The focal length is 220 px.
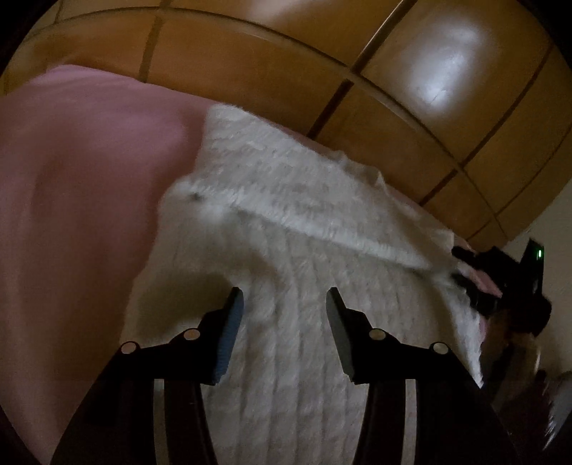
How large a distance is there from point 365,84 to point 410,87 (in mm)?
104

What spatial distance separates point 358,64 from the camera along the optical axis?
302mm

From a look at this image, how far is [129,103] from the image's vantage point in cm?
24.4

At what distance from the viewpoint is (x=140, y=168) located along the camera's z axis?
187 mm

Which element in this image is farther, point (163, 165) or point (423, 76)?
point (423, 76)

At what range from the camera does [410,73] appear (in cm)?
29.5

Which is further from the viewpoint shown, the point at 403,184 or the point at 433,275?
the point at 403,184

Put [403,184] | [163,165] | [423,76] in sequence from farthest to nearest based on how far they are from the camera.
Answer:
[403,184]
[423,76]
[163,165]

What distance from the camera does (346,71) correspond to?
31.9cm

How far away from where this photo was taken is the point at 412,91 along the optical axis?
0.327 meters

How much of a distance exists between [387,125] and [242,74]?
320 millimetres

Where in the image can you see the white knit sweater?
(304,340)

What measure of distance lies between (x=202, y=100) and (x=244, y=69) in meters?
0.101

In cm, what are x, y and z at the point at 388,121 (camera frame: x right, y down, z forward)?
(22.5, -25.2, 39.3)

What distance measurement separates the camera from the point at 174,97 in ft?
1.018

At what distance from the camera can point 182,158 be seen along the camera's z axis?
0.224 meters

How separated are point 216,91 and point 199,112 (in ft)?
0.282

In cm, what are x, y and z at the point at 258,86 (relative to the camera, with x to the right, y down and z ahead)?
(-5.0, -29.0, 34.9)
